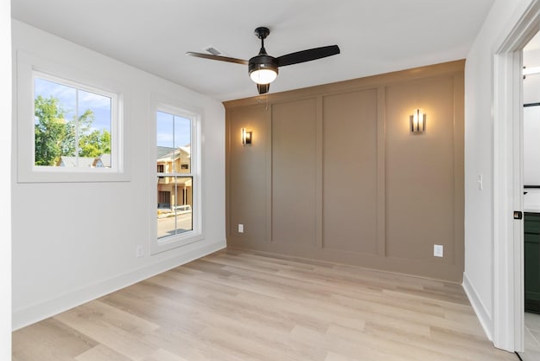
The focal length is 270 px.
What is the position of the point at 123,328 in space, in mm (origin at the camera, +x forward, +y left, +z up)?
(2167, 1190, -1203)

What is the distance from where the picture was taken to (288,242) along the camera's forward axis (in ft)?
13.5

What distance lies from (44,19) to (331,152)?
329 centimetres

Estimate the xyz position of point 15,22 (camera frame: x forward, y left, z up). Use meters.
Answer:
(2.14, 2.06, 1.28)

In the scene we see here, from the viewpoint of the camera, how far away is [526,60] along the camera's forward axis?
8.84 feet

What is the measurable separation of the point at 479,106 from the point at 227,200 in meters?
3.58

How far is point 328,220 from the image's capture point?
380cm

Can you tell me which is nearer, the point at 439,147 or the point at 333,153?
the point at 439,147

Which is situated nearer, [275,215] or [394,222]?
[394,222]

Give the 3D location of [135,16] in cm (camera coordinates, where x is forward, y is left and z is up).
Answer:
(216, 110, 133)

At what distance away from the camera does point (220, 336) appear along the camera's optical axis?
81.9 inches

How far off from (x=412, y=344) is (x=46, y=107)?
3.66 m

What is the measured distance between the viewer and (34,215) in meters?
2.29

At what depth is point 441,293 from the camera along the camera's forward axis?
279 centimetres

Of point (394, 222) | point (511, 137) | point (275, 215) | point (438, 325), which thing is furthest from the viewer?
point (275, 215)

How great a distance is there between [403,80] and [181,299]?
3573mm

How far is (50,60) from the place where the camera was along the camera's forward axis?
2.39 meters

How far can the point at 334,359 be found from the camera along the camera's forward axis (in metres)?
1.82

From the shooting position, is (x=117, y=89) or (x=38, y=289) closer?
(x=38, y=289)

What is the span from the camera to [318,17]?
7.14ft

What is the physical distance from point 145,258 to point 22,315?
1.20 m

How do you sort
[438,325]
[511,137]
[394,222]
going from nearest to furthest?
[511,137] < [438,325] < [394,222]

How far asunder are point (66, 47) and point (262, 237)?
132 inches
